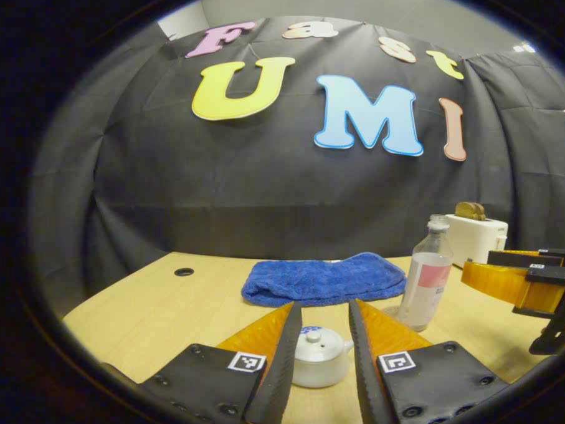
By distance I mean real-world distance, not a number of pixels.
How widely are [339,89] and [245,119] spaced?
1.116 feet

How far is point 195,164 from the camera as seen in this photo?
579mm

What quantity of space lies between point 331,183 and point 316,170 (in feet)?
0.206

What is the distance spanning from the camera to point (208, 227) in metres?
0.612

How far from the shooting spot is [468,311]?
211 millimetres

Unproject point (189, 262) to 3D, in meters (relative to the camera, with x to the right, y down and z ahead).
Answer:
(-0.303, 0.175, 0.568)

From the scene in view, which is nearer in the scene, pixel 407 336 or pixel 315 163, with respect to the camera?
pixel 407 336

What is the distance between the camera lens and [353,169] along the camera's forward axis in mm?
577

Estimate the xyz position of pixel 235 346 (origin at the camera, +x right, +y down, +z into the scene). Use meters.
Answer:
(-0.029, 0.077, 0.079)

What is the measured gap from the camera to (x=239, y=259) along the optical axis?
2.015 ft

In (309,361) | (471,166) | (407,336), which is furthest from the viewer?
(471,166)

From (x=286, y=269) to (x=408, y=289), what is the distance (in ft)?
0.952

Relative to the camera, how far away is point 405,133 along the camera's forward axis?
0.543 meters

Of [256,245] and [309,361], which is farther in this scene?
[256,245]

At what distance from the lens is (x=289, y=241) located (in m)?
0.611

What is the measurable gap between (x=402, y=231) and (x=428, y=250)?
44.6cm

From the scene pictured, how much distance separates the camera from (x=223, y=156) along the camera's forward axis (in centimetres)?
58.3
